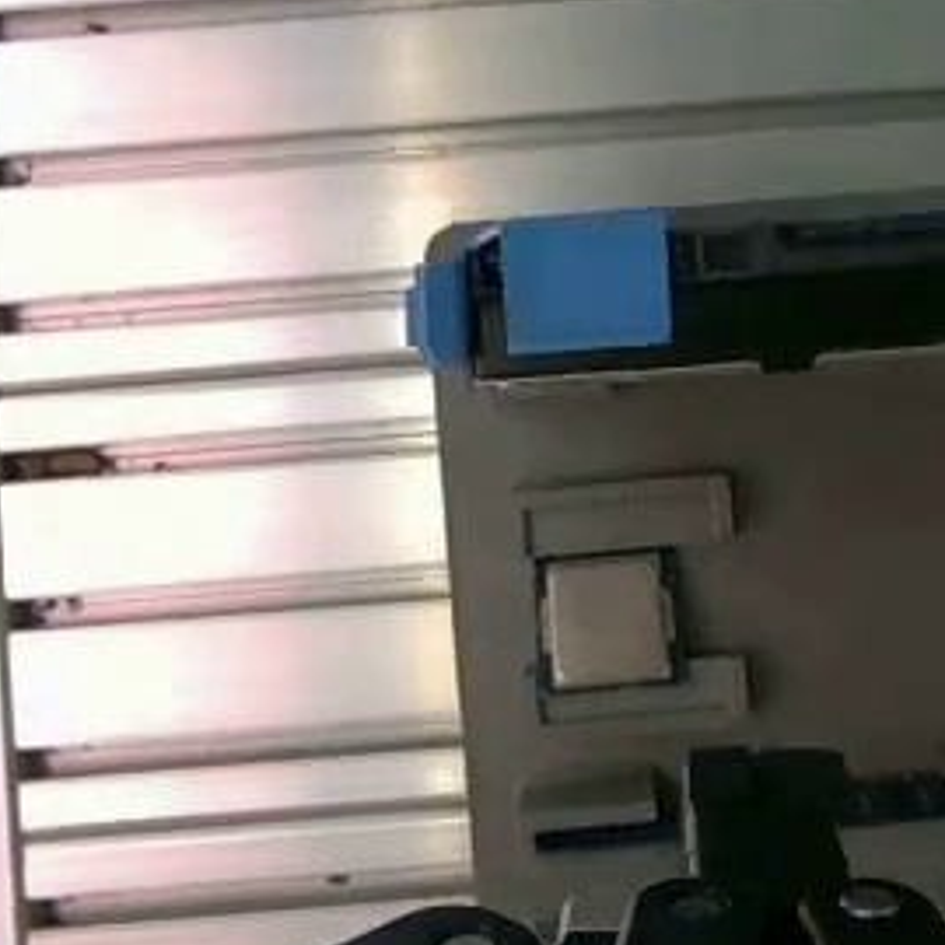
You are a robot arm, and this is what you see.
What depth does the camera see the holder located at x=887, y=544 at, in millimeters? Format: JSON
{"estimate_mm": 370}
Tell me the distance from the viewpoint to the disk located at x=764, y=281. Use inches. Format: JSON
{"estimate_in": 8.8}
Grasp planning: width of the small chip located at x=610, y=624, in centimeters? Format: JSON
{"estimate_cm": 3.2}
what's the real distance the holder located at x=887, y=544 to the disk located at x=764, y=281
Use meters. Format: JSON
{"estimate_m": 0.168}
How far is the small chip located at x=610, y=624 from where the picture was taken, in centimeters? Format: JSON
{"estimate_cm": 35.8}
